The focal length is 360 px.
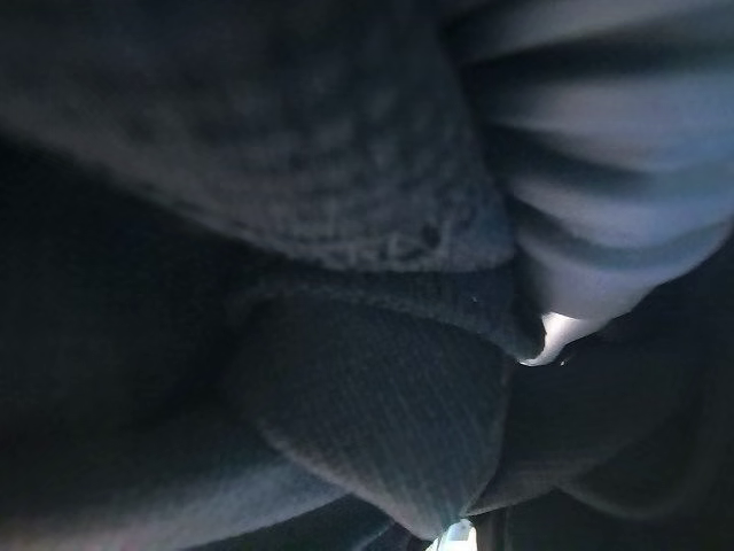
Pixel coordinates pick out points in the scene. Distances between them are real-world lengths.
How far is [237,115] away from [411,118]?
0.032m

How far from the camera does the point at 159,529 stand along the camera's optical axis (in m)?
0.089

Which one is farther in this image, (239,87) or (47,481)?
(47,481)

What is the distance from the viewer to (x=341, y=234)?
0.079 meters

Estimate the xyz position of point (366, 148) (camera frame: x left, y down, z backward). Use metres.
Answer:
(0.002, -0.029, -0.070)

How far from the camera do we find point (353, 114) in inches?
2.56

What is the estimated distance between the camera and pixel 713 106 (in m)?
0.066

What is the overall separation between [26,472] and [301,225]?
84 mm

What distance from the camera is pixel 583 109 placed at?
0.227ft

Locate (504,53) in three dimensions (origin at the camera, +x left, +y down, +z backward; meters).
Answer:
(-0.025, -0.047, -0.069)

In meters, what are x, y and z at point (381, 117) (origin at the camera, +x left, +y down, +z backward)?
(-0.001, -0.034, -0.068)

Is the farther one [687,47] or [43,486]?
[43,486]

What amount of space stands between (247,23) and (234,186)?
0.028 m

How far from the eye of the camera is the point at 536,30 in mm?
65

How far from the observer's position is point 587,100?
6.9 centimetres

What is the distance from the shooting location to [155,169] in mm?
69

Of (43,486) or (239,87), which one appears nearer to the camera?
(239,87)

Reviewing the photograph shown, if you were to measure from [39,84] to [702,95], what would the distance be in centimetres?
11.4

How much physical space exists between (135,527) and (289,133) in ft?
0.325

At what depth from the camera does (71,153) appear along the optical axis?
5.6 centimetres
